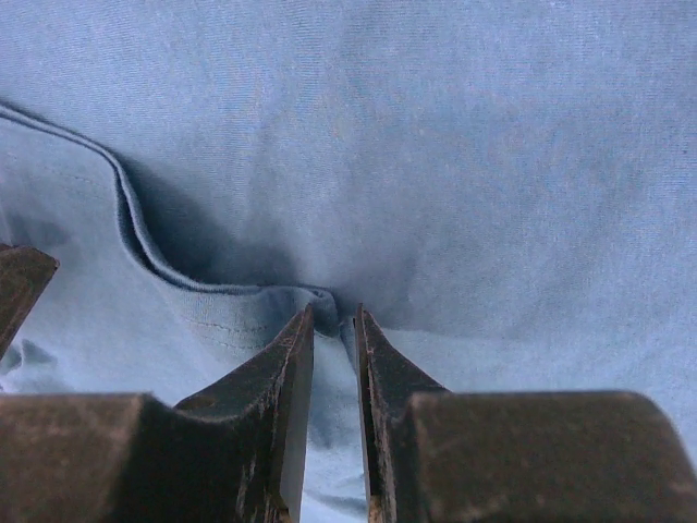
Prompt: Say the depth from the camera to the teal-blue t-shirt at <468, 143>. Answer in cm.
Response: about 11.2 cm

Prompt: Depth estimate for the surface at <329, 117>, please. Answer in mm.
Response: about 118 mm

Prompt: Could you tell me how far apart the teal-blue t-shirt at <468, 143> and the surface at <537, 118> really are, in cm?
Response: about 1.7 cm

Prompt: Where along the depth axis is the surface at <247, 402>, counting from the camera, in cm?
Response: about 7.4 cm

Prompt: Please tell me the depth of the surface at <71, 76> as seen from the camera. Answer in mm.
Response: about 134 mm

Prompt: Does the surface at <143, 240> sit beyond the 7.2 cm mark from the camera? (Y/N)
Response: Y

